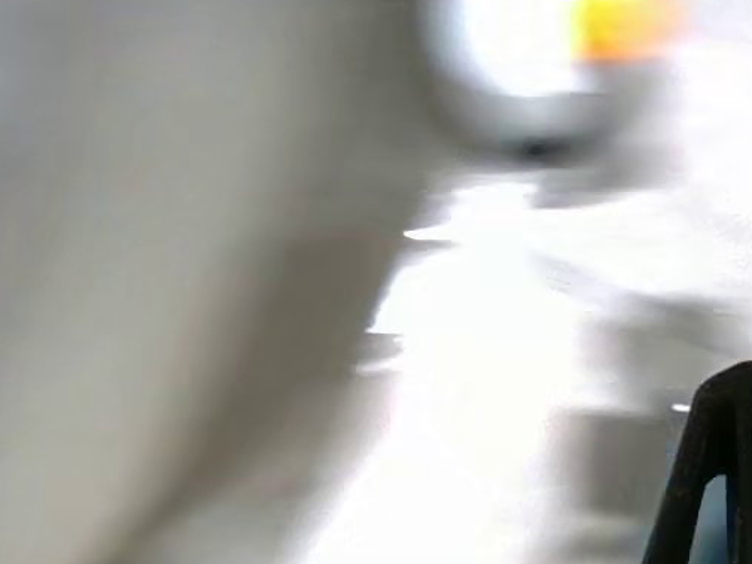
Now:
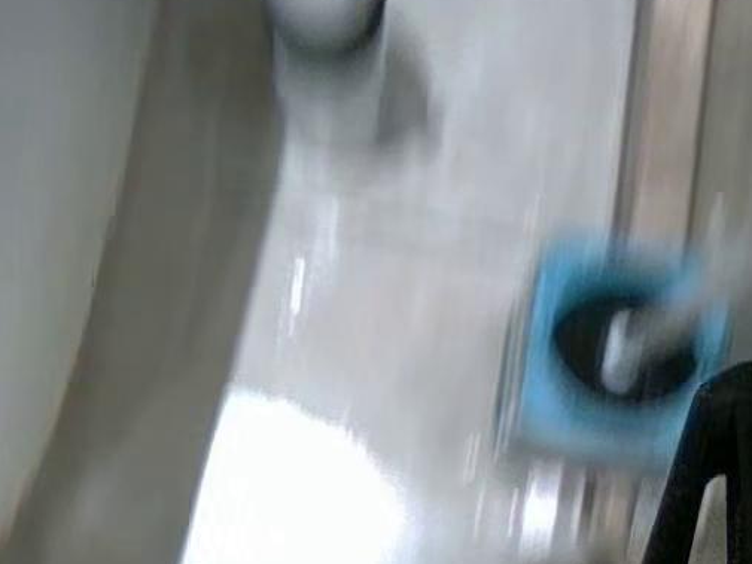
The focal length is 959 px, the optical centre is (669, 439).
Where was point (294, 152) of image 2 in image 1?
[464, 163]
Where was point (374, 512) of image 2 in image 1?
out of view
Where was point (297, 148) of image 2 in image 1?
[468, 158]
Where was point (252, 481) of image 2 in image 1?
[355, 528]
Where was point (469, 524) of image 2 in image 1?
out of view
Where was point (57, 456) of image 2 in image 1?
[162, 466]
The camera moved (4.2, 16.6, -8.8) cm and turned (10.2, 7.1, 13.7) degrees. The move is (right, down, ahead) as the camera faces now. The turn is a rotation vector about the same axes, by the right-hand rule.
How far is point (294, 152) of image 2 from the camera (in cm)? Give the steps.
In image 1: (464, 163)
Lens distortion: small
Corrected for the turn = (464, 163) rotated by (-10.2, -7.1, -13.7) degrees = (304, 403)
Parallax in y = 403 - 152 = 251 px
Pixels from centre = 403 - 439 = -36 px
Depth = (focal length * move down - pixels from centre * move ahead) / parallax = (959 * 16.6 - (-36) * (-8.8)) / 251 = (15919.4 - 316.8) / 251 = 15602.6 / 251 = 62.2 cm
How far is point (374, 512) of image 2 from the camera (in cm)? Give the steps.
In image 1: out of view, so can't triangulate
Estimated depth: about 60.8 cm
